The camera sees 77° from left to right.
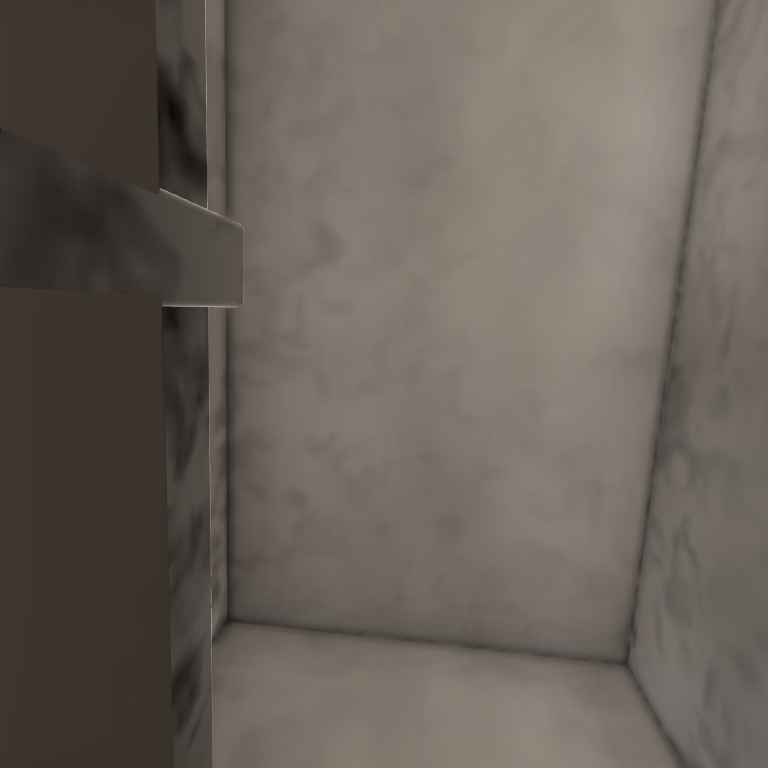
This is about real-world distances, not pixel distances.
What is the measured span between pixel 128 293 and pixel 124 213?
13 millimetres

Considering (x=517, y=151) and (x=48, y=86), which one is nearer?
(x=48, y=86)

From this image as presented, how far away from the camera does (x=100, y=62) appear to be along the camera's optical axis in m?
0.071

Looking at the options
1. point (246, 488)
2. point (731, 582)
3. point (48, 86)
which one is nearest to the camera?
point (48, 86)

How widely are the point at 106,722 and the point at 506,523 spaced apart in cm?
26.2

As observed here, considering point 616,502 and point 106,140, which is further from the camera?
point 616,502

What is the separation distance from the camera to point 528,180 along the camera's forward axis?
0.278 meters

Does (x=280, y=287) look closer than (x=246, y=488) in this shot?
Yes

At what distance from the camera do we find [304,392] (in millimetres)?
310

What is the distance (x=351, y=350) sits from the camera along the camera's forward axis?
0.995 feet

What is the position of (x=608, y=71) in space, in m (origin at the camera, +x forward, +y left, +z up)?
(0.266, -0.123, 0.172)

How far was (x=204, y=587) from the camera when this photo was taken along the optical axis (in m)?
0.140

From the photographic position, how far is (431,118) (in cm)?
27.8

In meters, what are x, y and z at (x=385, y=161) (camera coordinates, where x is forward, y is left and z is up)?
(0.284, -0.001, 0.131)

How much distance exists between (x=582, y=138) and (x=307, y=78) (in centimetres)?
16.2

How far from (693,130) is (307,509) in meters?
0.319

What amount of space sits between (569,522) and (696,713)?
107 millimetres

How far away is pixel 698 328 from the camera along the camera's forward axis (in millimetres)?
255

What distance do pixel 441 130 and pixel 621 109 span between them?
9.9cm

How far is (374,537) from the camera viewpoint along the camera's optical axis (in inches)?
12.61

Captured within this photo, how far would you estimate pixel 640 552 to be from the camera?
0.303 meters

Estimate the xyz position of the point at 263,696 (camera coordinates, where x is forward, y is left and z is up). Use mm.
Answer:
(276, 69, -178)

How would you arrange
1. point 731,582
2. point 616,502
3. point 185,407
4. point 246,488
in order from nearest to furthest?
1. point 185,407
2. point 731,582
3. point 616,502
4. point 246,488
